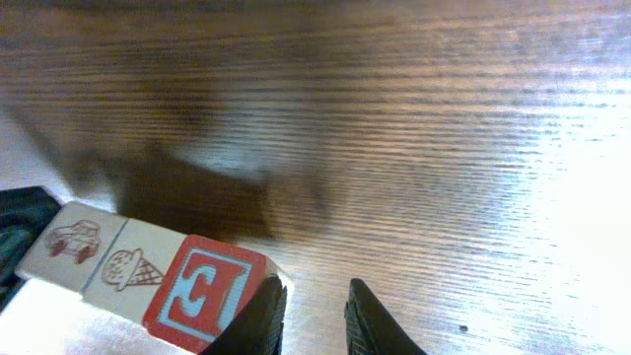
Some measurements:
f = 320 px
Prompt: Looking at this frame, how far are the fingertips from the ice-cream drawing seen at <128, 270> (cm)?
Response: 6.1 cm

Prompt: vertical gripper-frame offset to the car drawing seen at <73, 240> (cm)?
Response: up by 0.3 cm

Prompt: I want to know how far the car drawing seen at <73, 240> is from the camera. Answer in cm.
Response: 11.4 cm

Prompt: Which way must you shift to be aligned with the car drawing seen at <73, 240>: left or right?
Response: left

